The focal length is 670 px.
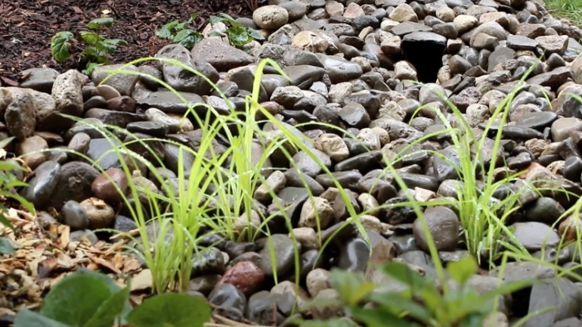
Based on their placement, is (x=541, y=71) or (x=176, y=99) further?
(x=541, y=71)

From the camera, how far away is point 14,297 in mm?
1663

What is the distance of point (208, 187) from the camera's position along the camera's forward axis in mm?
2401

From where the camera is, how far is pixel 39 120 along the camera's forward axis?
2529 millimetres

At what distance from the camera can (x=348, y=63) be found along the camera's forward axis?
139 inches

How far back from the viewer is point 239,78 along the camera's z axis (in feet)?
10.3

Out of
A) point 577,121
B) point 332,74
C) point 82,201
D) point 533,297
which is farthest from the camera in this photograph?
point 332,74

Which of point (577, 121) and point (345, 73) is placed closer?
point (577, 121)

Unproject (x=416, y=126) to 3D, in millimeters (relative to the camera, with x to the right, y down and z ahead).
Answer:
(595, -177, 3141)

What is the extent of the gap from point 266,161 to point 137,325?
131 centimetres

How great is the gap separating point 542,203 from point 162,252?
127cm

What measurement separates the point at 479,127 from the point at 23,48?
2231mm

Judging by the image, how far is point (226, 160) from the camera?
8.49ft

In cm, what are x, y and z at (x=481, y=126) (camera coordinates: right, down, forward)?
(87, -17, 302)

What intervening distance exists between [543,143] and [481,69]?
3.42 feet

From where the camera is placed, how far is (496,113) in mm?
2075

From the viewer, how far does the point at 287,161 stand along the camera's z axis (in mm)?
2617

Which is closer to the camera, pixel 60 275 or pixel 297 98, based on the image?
pixel 60 275

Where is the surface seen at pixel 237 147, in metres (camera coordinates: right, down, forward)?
(-0.16, -0.05, 2.01)

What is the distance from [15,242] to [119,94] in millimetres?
1078

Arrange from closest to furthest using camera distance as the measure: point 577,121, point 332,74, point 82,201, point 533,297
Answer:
point 533,297
point 82,201
point 577,121
point 332,74

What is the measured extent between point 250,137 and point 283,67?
142 centimetres

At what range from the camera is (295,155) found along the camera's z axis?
8.64 ft
